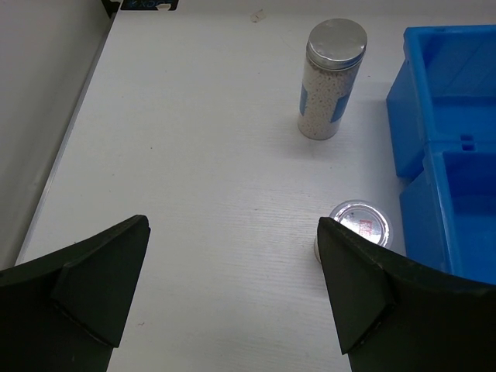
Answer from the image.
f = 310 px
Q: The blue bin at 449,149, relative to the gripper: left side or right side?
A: Right
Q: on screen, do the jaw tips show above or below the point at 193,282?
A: Above
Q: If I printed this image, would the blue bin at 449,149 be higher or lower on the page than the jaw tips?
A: Higher
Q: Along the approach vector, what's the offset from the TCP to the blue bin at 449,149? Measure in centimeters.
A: 13.0 cm
